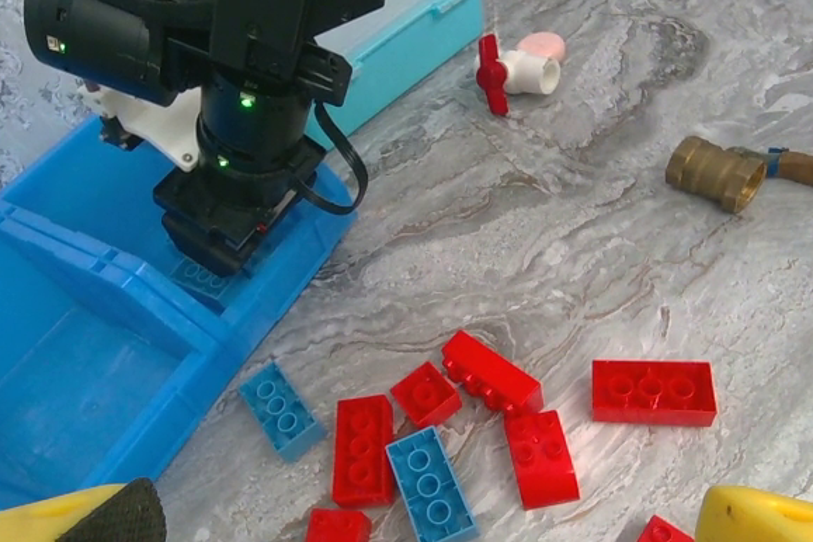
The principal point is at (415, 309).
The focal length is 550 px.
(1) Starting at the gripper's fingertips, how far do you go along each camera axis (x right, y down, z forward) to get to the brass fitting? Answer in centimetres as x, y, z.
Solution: [20.8, -13.2, 28.5]
